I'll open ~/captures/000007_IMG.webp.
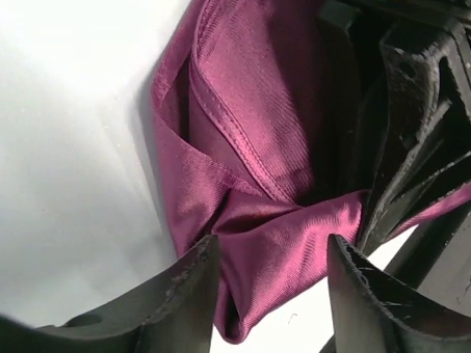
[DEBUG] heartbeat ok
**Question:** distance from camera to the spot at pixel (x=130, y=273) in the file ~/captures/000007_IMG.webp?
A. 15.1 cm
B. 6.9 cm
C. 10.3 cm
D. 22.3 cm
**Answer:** A. 15.1 cm

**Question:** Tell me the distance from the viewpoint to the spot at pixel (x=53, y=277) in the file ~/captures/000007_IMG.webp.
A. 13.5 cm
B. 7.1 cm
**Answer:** A. 13.5 cm

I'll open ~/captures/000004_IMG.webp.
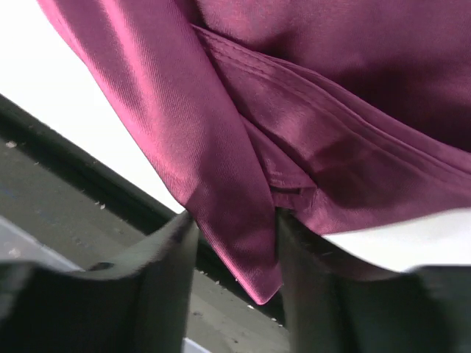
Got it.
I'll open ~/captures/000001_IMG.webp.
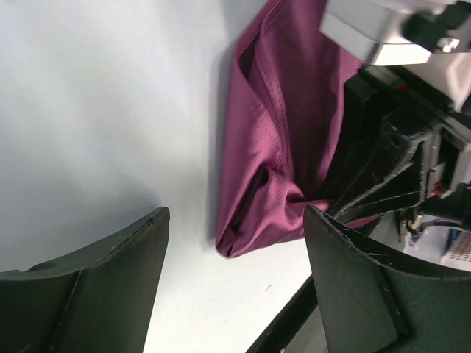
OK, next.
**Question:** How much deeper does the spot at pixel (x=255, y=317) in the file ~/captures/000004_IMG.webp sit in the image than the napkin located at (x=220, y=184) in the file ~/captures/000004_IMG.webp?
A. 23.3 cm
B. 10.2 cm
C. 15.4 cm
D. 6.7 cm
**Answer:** B. 10.2 cm

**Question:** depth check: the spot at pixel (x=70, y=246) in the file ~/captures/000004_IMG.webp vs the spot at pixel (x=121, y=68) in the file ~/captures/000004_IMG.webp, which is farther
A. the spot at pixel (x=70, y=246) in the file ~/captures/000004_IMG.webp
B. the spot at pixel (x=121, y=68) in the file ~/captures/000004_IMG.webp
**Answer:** A. the spot at pixel (x=70, y=246) in the file ~/captures/000004_IMG.webp

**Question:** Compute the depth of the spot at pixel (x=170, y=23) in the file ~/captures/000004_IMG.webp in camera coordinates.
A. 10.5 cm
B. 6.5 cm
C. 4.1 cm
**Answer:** A. 10.5 cm

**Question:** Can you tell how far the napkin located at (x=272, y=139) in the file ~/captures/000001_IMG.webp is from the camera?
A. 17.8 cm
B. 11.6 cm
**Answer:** A. 17.8 cm

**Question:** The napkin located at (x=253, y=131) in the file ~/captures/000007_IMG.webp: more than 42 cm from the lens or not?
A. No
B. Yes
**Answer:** A. No

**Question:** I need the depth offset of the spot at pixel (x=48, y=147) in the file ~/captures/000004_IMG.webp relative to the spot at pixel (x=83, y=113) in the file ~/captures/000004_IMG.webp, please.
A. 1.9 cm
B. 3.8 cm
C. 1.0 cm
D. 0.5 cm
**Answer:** B. 3.8 cm

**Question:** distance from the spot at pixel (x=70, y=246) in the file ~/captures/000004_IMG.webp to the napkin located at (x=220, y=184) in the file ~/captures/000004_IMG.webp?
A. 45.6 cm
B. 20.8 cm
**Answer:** B. 20.8 cm

